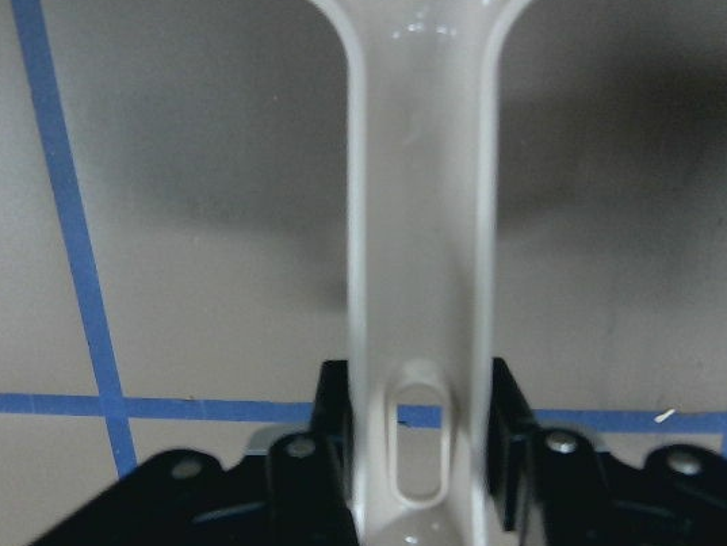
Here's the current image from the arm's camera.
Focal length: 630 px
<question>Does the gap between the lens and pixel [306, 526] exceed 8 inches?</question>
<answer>nope</answer>
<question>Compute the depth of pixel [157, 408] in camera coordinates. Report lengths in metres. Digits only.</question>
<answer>0.260</answer>
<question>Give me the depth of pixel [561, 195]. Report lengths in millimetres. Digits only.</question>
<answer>210</answer>
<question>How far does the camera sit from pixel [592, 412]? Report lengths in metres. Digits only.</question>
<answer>0.239</answer>
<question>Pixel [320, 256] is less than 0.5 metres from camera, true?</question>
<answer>yep</answer>
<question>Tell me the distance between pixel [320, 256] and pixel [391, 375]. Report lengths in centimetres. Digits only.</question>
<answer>7.0</answer>
